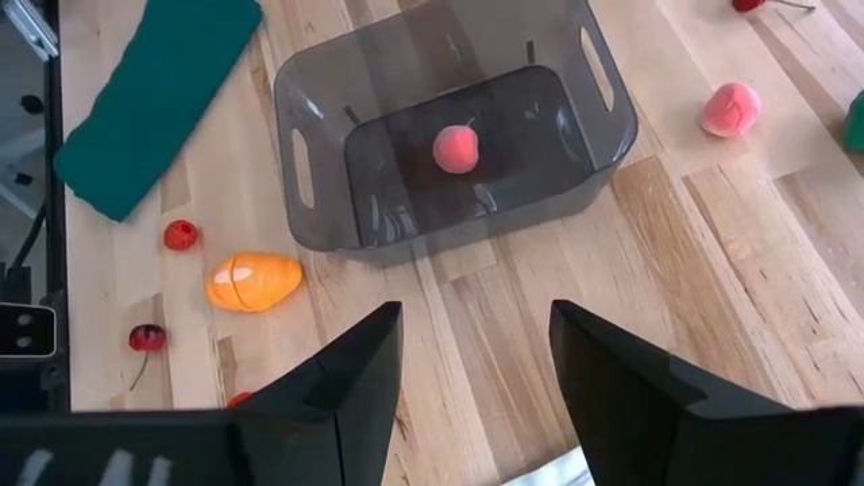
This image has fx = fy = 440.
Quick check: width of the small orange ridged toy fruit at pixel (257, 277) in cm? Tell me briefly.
Something like 4.2 cm.
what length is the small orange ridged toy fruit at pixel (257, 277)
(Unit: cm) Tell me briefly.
It measures roughly 6.5 cm.
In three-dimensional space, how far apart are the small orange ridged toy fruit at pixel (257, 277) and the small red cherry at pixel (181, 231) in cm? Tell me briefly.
~9.5 cm
